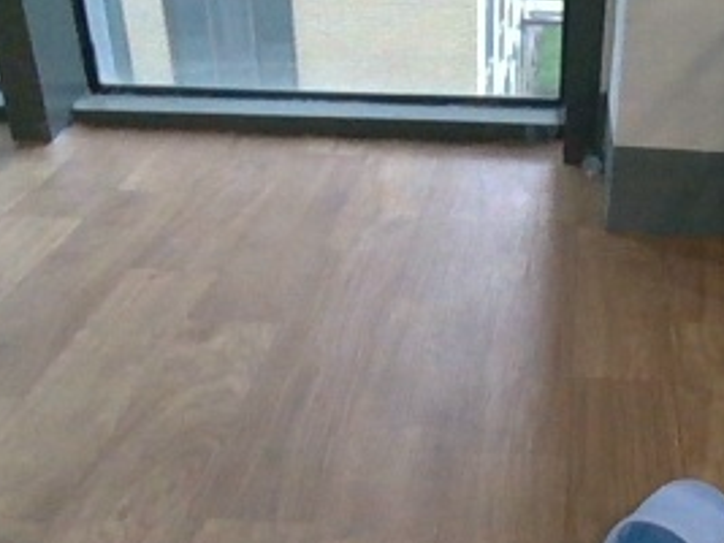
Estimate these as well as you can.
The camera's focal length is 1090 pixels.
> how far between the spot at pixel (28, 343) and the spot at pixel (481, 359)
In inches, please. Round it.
That's roughly 19 in.
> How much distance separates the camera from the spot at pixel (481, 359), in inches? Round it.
It's about 44 in away.
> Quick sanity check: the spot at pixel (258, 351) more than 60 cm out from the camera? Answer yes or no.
yes
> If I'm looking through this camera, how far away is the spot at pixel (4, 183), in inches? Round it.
Roughly 65 in.
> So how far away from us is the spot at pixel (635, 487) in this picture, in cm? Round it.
Approximately 90 cm.
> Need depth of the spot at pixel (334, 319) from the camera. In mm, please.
Around 1210 mm.
